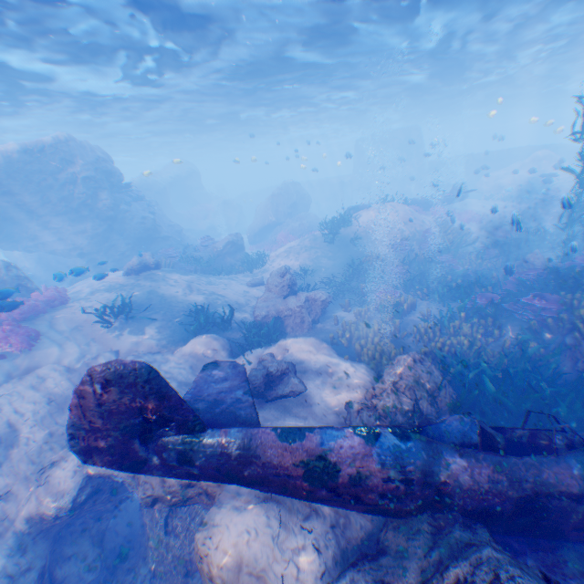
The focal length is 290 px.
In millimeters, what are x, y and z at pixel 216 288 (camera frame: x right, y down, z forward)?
(-3916, -166, 15188)

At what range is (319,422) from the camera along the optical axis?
267 inches

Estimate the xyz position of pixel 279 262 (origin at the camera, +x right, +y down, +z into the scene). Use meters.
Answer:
(-0.80, -1.92, 18.92)

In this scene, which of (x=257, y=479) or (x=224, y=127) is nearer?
(x=257, y=479)

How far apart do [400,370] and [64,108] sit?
2851cm

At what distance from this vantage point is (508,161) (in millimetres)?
35906

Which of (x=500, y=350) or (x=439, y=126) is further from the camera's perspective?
(x=439, y=126)

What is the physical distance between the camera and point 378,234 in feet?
60.2

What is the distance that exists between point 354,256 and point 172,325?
11.3m

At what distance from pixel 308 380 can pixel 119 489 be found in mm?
5864

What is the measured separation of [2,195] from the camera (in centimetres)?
1592

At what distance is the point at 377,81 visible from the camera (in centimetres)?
2414

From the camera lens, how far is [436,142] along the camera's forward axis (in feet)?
84.8

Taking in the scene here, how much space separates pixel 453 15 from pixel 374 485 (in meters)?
21.1

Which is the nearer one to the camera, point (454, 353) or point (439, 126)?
point (454, 353)

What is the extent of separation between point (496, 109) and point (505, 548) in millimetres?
58745

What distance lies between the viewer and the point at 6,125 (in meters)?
23.7

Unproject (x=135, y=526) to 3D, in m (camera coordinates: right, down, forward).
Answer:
(-4.93, 7.41, 9.20)

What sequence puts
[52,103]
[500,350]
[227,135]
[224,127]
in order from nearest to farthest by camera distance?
[500,350] < [52,103] < [224,127] < [227,135]

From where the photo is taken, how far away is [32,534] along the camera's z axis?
22.3 ft

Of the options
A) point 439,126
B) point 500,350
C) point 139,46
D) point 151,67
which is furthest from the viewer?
point 439,126

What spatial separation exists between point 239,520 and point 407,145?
4663 cm

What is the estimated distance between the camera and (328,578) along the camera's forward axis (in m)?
4.11
